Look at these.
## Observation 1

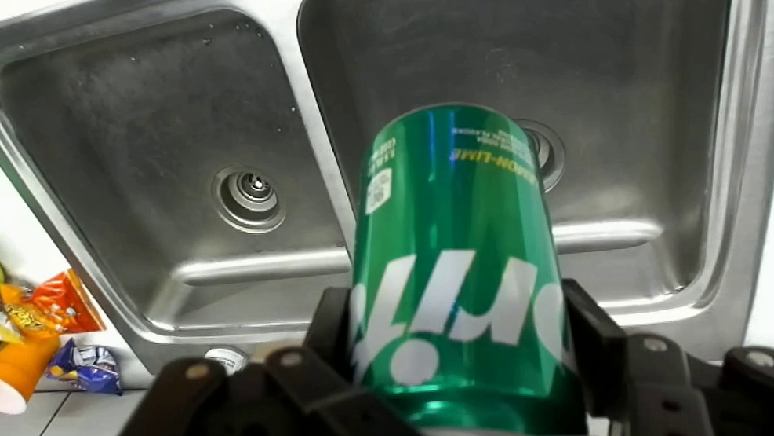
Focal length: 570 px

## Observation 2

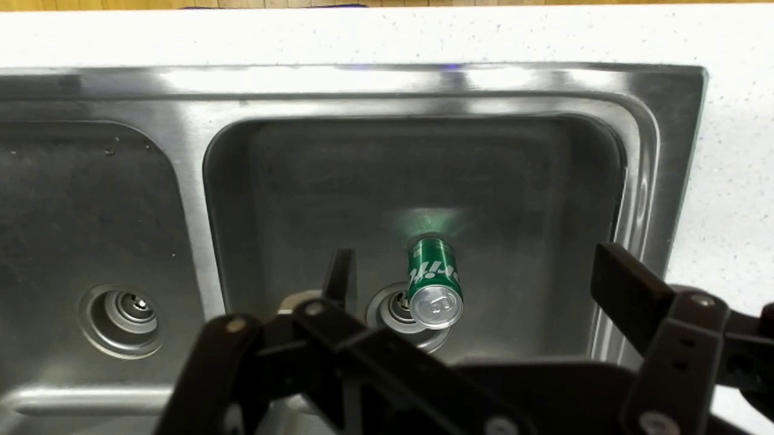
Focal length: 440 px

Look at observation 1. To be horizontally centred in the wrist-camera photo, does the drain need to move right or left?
Left
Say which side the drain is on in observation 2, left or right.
Left
